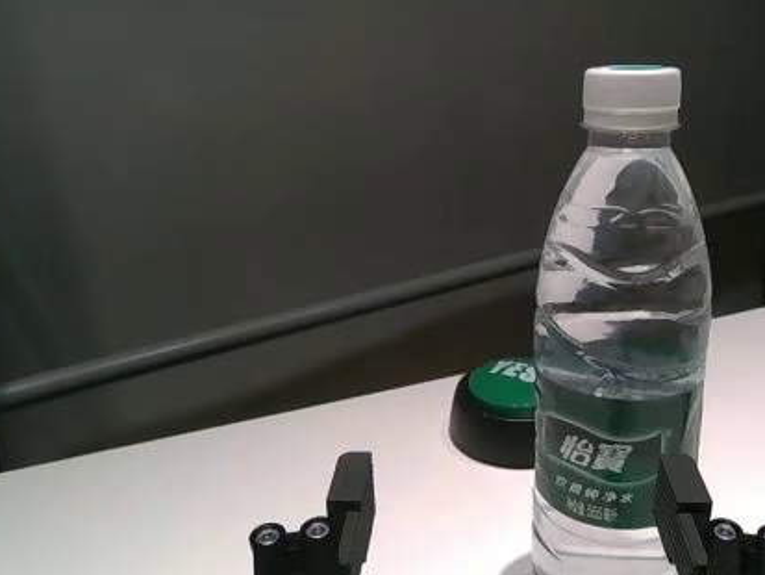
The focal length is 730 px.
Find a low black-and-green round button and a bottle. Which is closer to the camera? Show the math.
Low black-and-green round button: pixel (493, 407), depth ≈ 41.9 cm
Bottle: pixel (621, 332), depth ≈ 24.7 cm
Depths: 24.7 < 41.9
Closer to the camera: bottle
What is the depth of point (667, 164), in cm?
24.3
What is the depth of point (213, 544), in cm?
36.4
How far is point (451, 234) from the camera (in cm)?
104.7
